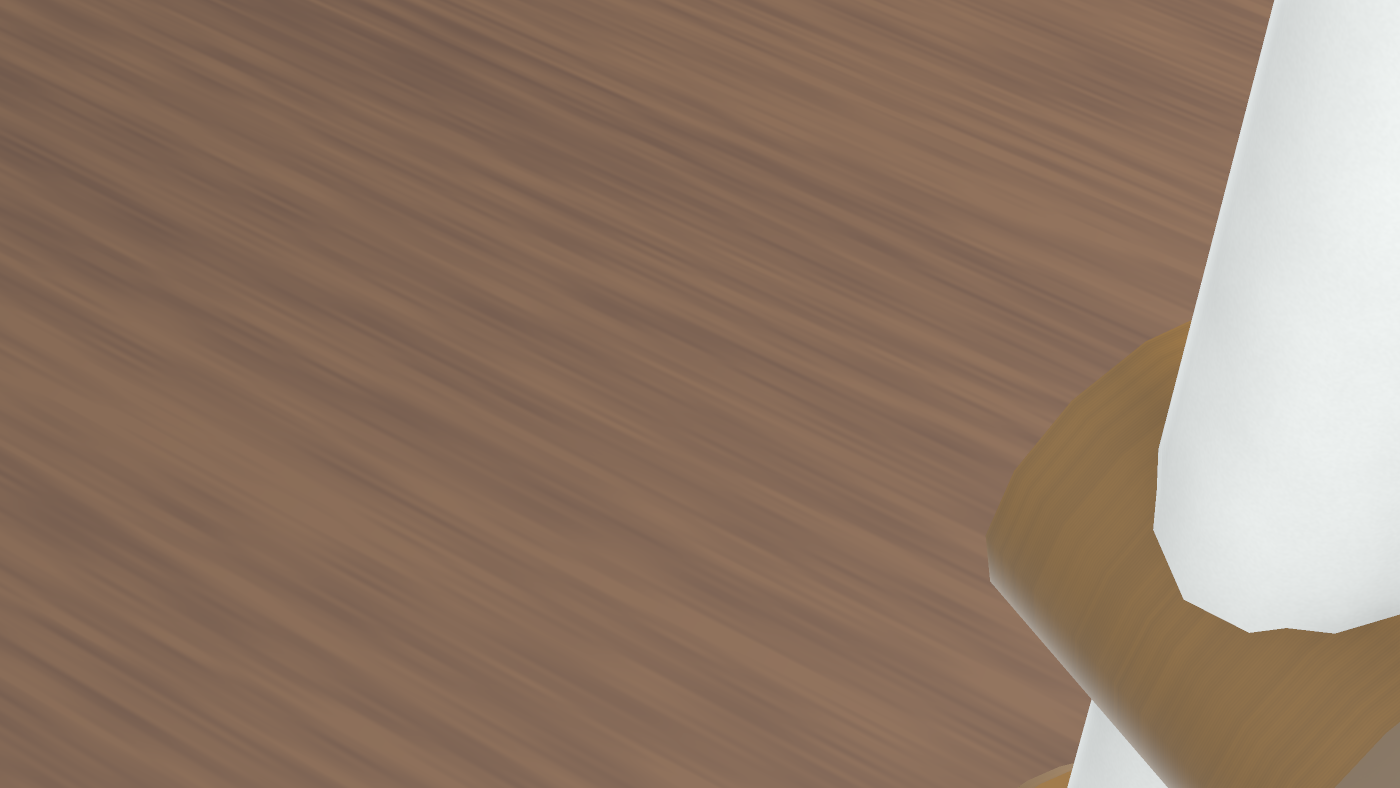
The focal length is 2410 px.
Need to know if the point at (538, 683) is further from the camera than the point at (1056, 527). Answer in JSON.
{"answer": true}
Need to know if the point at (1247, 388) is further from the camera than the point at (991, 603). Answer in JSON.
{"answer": false}
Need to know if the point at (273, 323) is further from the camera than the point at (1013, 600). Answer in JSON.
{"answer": true}
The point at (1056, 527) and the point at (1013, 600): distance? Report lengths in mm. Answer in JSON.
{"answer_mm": 29}
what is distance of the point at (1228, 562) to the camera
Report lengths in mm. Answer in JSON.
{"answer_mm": 397}
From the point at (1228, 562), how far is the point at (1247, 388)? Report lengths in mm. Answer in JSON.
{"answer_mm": 40}
